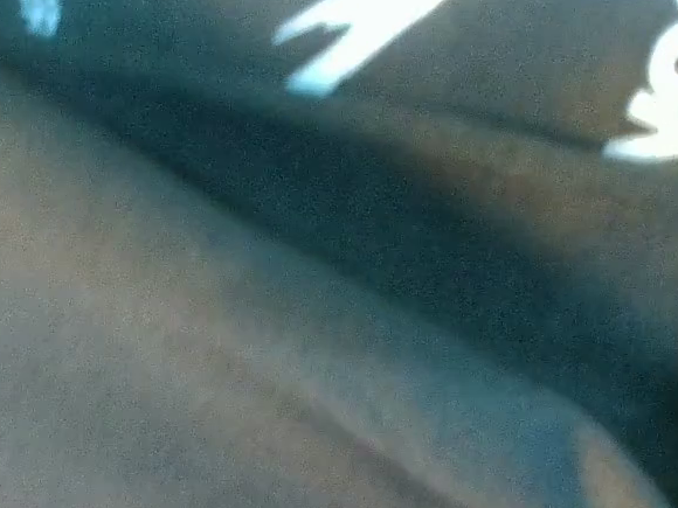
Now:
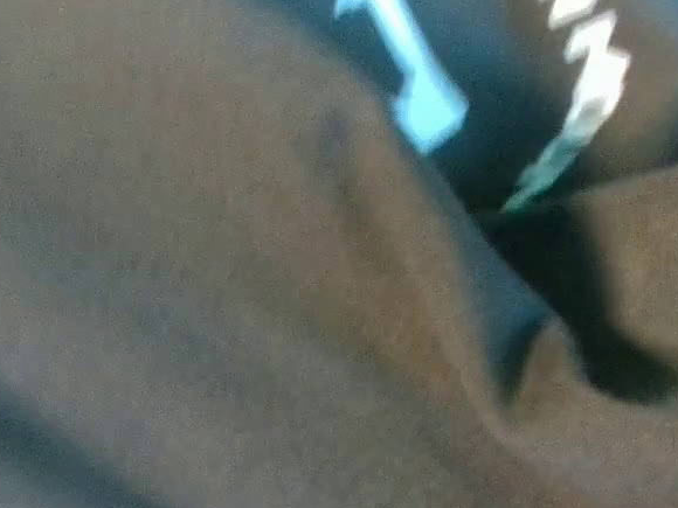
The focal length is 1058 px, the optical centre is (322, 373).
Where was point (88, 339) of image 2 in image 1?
out of view
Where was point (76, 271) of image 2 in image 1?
out of view
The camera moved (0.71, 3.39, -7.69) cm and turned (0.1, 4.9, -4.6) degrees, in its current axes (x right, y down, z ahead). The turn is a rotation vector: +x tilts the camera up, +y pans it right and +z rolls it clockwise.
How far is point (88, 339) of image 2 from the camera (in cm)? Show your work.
In image 1: out of view, so can't triangulate
Estimated depth ≈ 12.3 cm
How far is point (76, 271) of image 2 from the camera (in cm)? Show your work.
In image 1: out of view, so can't triangulate
Estimated depth ≈ 12.4 cm
